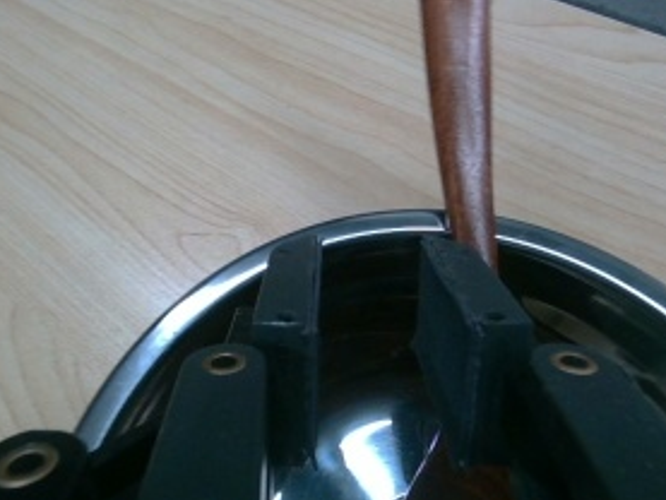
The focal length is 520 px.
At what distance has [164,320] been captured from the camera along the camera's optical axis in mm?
88

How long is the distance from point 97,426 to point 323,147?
0.135 m

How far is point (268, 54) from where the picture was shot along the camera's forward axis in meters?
0.223

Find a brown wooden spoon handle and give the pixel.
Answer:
(460,92)

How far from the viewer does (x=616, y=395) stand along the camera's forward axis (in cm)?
6.3

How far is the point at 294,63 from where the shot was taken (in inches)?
8.61

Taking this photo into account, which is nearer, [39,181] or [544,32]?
[39,181]

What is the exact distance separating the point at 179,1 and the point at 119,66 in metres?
0.049

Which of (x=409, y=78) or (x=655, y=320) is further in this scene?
(x=409, y=78)

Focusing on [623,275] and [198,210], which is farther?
[198,210]

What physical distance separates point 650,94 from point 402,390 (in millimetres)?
160

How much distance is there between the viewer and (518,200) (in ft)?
0.580

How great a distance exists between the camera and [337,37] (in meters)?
0.226

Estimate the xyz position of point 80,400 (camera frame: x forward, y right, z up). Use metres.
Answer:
(0.148, -0.072, -0.043)

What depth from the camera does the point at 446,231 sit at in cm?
9.6

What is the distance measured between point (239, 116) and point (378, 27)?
0.251 ft

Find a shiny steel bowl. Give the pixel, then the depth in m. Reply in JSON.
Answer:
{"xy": [181, 308], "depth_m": 0.089}

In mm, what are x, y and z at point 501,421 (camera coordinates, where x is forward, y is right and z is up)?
(75, 24, -25)

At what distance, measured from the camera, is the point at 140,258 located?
0.172 m
